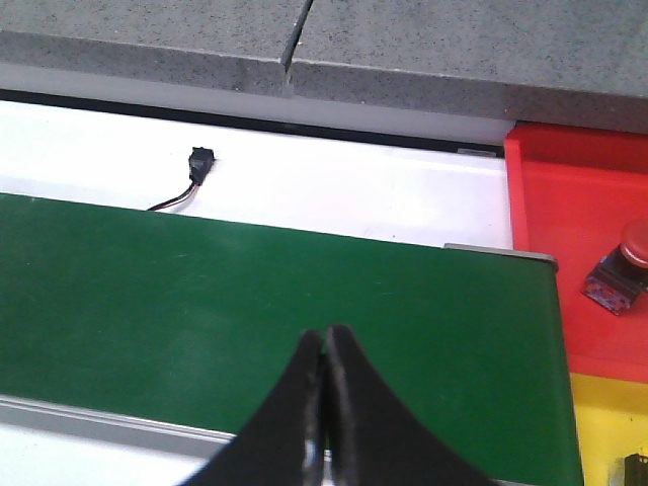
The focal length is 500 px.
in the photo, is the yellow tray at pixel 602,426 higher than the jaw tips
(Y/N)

N

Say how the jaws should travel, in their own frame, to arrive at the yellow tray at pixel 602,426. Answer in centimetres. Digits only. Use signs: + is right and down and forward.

[+19.2, +17.9, +18.4]

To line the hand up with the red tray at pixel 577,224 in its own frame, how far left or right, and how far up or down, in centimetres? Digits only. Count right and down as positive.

[+23.0, +8.5]

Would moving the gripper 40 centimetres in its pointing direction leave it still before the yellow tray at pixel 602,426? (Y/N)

N

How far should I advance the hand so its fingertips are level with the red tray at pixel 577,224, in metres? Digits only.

0.337

